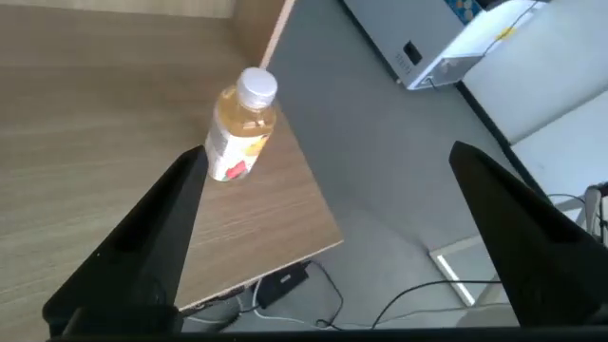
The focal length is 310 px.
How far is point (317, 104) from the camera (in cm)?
183.4
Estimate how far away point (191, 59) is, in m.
0.548
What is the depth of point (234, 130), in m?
0.339
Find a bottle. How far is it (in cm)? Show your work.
Pixel: (243, 120)
Endpoints: (213, 111), (267, 138)
Size in the image = sqrt((267 - 213)^2 + (138 - 111)^2) = 60 px
True size ≈ 6.8 cm
Distance from the camera = focal length * true size / size in the image = 310 * 6.8 / 60 = 35.1 cm
